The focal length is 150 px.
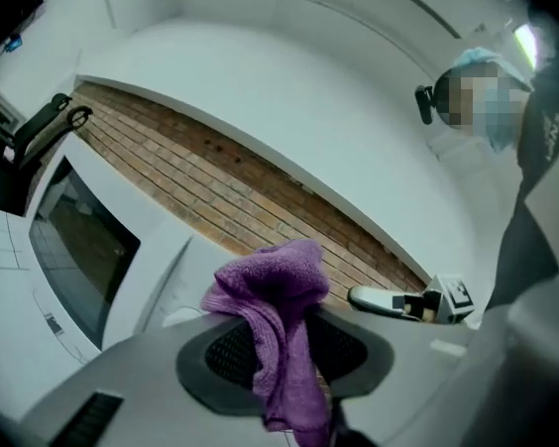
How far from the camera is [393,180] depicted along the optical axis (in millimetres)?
750

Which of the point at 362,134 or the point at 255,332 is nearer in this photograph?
the point at 255,332

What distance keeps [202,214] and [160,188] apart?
251 millimetres

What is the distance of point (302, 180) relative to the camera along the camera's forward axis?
2.211ft

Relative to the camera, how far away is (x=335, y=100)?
78.2 cm

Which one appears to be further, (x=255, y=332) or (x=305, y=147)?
(x=305, y=147)

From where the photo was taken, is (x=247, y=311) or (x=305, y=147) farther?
(x=305, y=147)

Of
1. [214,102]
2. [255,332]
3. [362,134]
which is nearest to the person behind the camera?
[255,332]

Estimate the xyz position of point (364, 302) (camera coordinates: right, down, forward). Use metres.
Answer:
(0.116, 0.107, 0.174)

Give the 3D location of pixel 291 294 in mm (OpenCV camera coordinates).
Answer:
(8, 48, 95)

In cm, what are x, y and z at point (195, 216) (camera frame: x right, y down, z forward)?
(-35.8, -3.2, 59.4)

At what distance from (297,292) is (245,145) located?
2.348 ft

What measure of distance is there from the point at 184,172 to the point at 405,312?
84.7 cm

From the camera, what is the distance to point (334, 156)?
2.166 feet

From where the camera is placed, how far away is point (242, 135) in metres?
0.599

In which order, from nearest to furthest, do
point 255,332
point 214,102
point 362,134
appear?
point 255,332, point 214,102, point 362,134

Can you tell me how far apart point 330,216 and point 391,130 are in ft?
2.974

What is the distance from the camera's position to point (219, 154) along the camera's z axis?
676 millimetres

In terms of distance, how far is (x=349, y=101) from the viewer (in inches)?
32.41

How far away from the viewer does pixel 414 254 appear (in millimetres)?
688

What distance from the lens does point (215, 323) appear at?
69 millimetres

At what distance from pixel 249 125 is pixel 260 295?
0.695m

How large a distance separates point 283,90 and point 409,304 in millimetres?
1022
